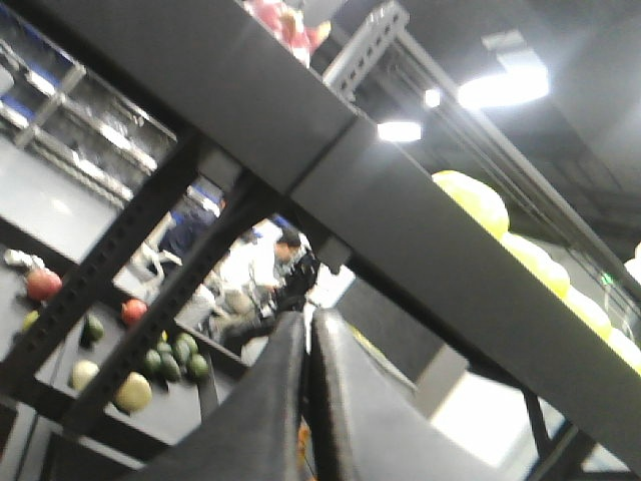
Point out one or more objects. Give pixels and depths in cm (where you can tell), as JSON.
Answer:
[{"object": "dark shelf beam", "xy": [331, 170], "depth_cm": 43.9}, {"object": "red fruit", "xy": [41, 283], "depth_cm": 124.0}, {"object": "pale pear", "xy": [130, 392]}]

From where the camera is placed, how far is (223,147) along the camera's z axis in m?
0.420

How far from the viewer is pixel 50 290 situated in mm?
1226

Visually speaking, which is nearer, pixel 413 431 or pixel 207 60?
pixel 413 431

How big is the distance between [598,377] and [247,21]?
563 mm

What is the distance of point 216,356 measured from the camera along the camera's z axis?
5.502 ft

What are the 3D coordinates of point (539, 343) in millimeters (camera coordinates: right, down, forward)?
(257, 136, 553)

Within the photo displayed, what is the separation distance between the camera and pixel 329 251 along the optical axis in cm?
47.1

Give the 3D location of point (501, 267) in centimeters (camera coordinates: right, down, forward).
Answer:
(19.7, 4.8, 50.7)

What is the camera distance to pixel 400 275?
48.6 cm

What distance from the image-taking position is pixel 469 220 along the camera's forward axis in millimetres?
482

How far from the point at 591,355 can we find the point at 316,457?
584 mm

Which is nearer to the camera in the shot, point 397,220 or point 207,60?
point 207,60

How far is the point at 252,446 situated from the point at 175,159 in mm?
735

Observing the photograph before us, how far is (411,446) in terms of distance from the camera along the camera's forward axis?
66 mm

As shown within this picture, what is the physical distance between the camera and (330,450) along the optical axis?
8.3 cm

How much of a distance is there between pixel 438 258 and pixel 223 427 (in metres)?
0.441

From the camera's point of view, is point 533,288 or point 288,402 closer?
point 288,402
